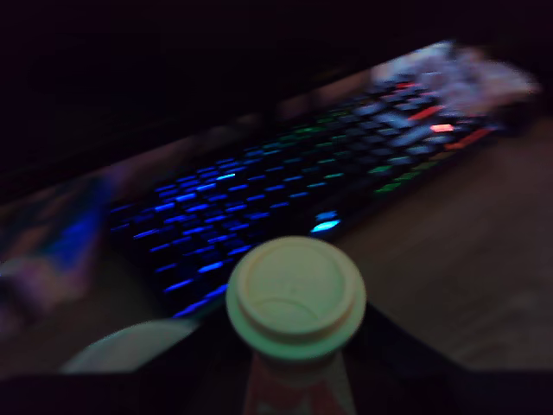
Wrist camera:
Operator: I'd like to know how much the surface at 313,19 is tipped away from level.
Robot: 88°
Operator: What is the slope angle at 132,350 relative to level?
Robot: 77°
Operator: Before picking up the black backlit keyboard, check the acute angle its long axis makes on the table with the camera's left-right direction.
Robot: 36°
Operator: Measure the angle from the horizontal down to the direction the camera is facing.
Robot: 40°
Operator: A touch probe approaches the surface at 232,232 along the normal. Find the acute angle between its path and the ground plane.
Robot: 84°
